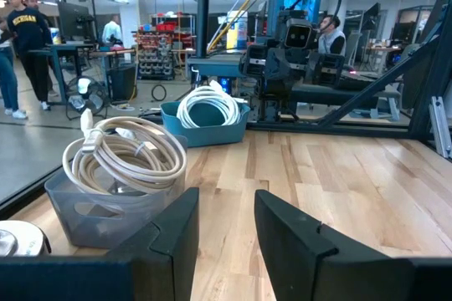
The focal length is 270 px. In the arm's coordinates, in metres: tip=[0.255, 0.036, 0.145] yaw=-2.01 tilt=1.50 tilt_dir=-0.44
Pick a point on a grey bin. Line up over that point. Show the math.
Grey bin: at (91, 221)
Spot straight below the gripper: below the image
Offset right in the image ≈ -0.143 m
Offset up in the image ≈ 0.167 m
Image right, in the arm's axes = (cos(yaw), sin(yaw)) = (cos(-2.01), sin(-2.01)) = (-0.425, -0.905)
Image up, in the arm's axes = (-sin(yaw), cos(yaw)) = (0.905, -0.425)
Move = offset right · image right + offset up · image up = -0.143 · (-0.425, -0.905) + 0.167 · (0.905, -0.425) = (0.212, 0.058) m
Target = tip + move = (0.255, 0.036) + (0.212, 0.058) = (0.467, 0.094) m
Distance to move = √(0.212² + 0.058²) = 0.220 m
Lined up to begin with (within 0.02 m)? 0.220 ≥ 0.02, so no
